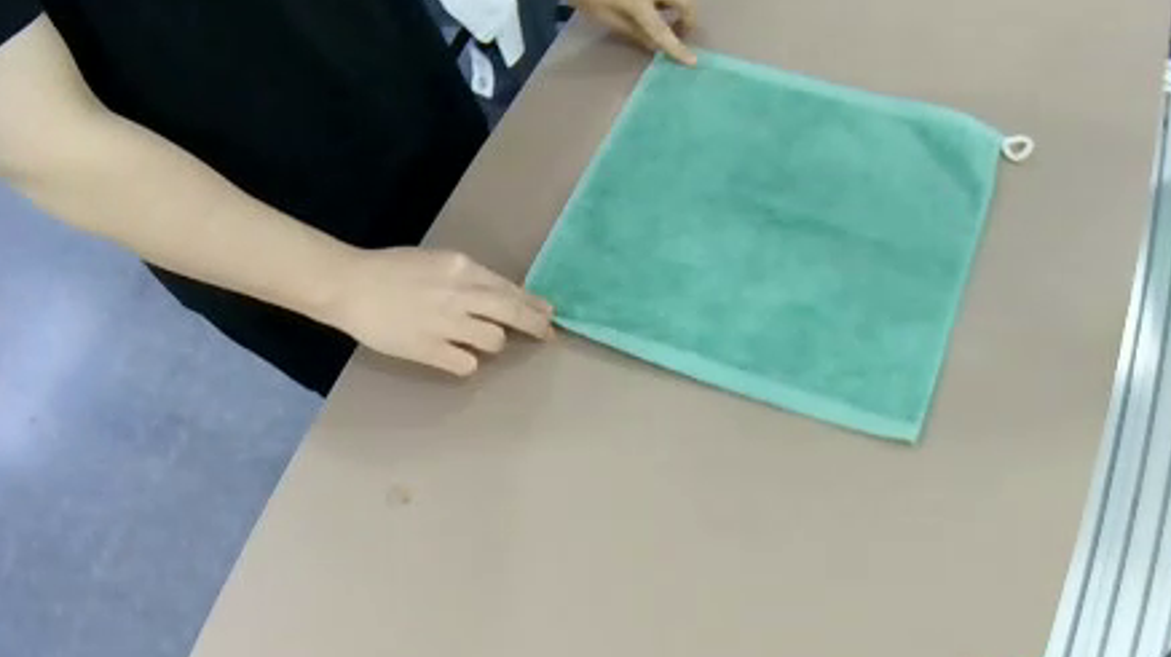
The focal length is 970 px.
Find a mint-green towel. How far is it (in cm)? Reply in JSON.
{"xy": [765, 237], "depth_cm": 81.3}
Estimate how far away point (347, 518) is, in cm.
72.7
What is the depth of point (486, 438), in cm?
75.0
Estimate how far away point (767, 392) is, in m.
0.753
